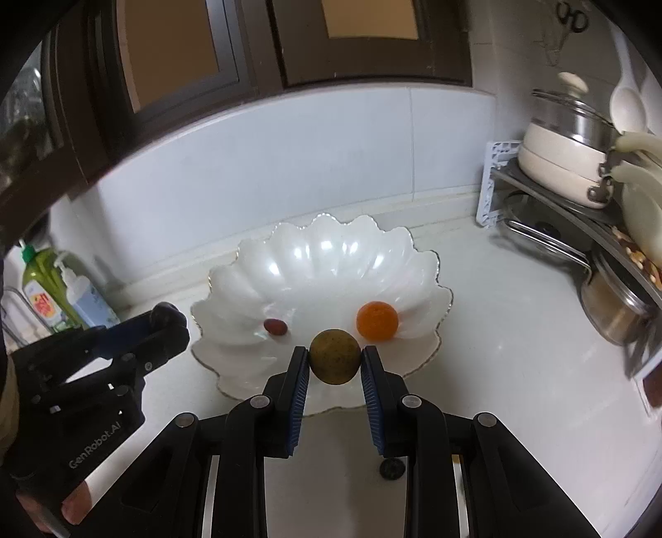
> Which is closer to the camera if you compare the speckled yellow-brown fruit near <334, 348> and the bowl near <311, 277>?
Looks like the speckled yellow-brown fruit.
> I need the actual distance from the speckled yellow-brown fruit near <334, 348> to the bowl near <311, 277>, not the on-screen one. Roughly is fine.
About 26 cm, straight-line.
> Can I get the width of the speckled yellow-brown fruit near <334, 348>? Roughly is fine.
About 2 cm across.
